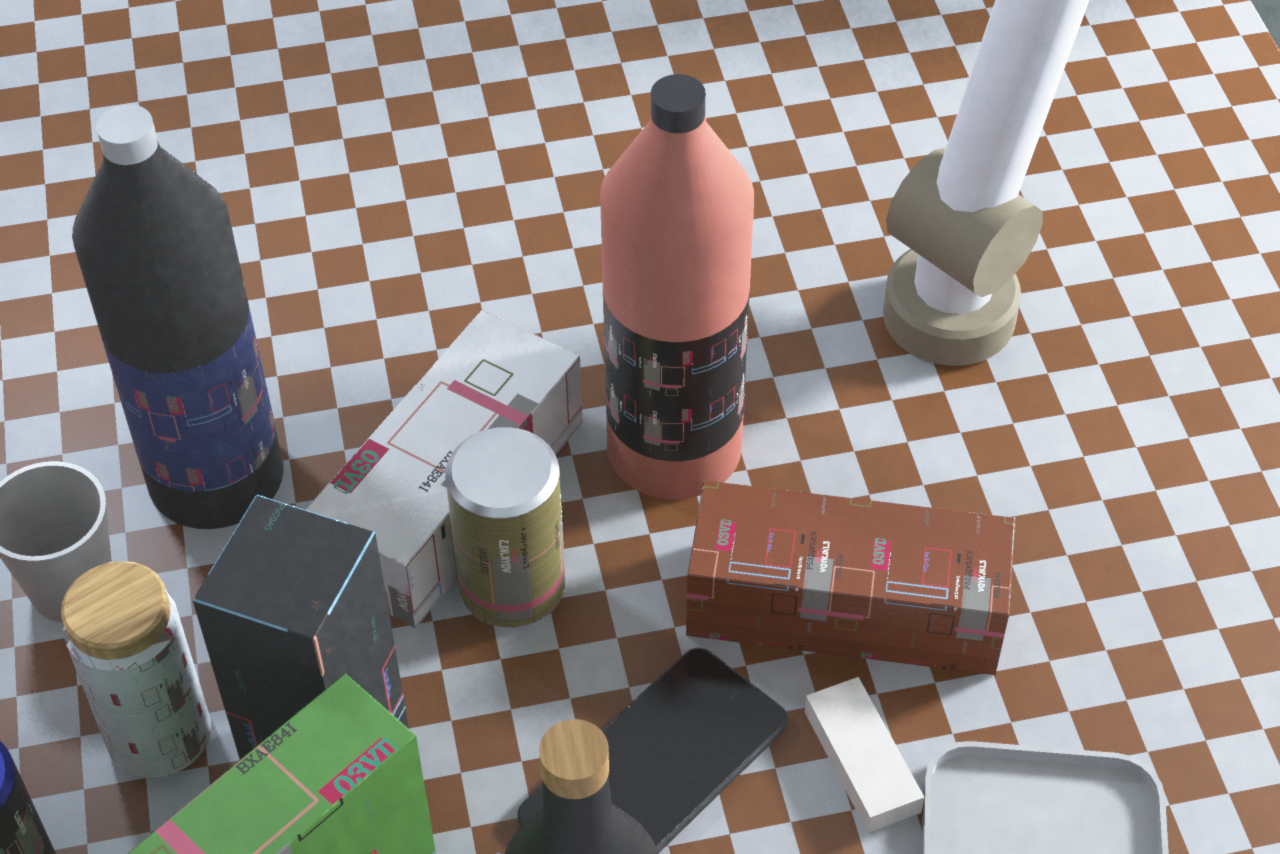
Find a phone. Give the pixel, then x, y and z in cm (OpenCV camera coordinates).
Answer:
(683, 743), at (2.5, 18.5, 128.5)

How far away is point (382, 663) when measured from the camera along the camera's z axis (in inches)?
47.31

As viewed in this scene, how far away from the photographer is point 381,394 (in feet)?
4.793

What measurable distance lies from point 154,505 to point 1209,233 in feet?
2.464

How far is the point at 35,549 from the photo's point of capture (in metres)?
1.357

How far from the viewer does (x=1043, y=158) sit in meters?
1.595

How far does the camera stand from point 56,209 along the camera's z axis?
156.9cm

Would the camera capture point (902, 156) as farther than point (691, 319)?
Yes

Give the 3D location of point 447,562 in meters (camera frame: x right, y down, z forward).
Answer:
(-0.118, 0.083, 1.345)

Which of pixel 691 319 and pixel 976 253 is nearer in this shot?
pixel 691 319

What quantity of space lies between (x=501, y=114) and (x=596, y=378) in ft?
0.870

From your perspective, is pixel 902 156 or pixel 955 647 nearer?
pixel 955 647

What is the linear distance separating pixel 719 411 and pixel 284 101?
19.13 inches

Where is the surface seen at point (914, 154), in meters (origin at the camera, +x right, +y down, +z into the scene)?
(0.200, -0.199, 1.598)

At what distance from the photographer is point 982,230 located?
1382mm

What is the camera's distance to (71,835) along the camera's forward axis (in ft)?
4.130

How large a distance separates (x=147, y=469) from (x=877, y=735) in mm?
479

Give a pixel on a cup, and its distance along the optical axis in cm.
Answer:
[51,525], 135.5 cm

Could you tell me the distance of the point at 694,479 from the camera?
54.78 inches
